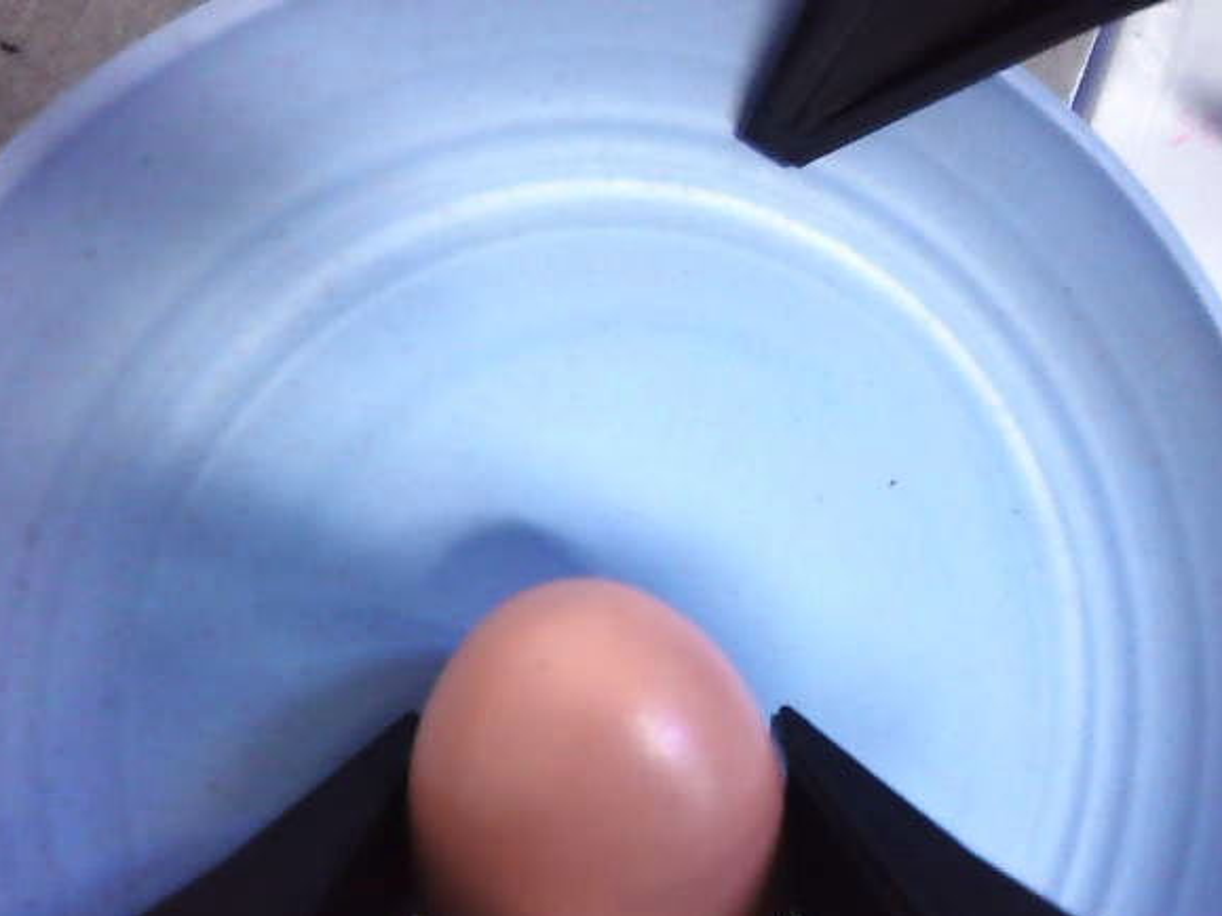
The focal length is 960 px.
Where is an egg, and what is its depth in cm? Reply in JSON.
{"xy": [598, 775], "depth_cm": 9.8}
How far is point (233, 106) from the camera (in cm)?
13.2
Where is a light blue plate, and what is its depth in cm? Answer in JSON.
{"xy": [364, 317], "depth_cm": 14.9}
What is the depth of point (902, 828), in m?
0.093
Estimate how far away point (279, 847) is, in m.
0.089
